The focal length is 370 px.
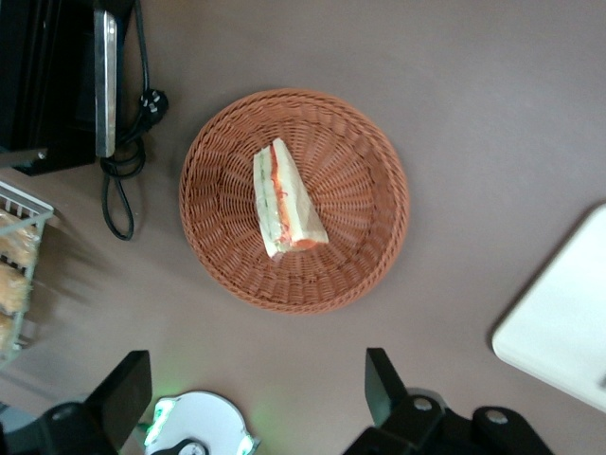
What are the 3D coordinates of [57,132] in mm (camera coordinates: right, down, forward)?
(-290, -117, 425)

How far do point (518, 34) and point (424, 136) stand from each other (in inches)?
5.79

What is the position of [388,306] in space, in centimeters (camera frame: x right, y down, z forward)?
(12.4, 11.1, 55.0)

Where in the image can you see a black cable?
(120, 172)

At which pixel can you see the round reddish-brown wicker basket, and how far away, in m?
[379,246], 0.480 m

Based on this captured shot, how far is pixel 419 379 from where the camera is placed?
0.583 m

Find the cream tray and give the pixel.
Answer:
[558,341]

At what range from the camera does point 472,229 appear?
496 millimetres

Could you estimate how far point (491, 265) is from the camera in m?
0.509

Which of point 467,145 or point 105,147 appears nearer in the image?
point 105,147

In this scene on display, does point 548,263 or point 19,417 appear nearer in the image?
point 548,263

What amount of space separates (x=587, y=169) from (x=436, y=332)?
0.959 feet

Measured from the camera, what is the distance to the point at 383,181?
453 millimetres

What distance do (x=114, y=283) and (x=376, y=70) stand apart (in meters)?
0.517

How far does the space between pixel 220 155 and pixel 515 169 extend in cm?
38.1

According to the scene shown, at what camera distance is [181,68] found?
48.0cm

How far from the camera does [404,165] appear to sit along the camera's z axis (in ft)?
1.578

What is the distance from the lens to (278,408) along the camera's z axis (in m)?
0.639

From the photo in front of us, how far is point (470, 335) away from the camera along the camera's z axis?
54.7 cm

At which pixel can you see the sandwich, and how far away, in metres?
(284, 199), 0.416 metres
